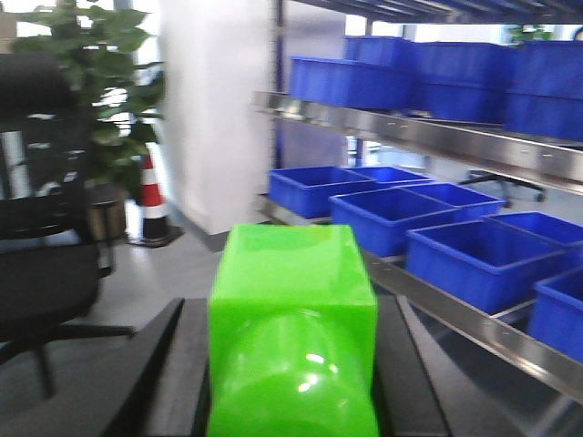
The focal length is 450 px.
The point at [382, 336] or the point at [468, 401]: which one is farther away from the camera?
point at [382, 336]

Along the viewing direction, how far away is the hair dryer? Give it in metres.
Not in frame.

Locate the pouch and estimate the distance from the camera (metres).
Pouch not visible.

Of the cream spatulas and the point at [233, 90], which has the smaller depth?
No cream spatulas in view.

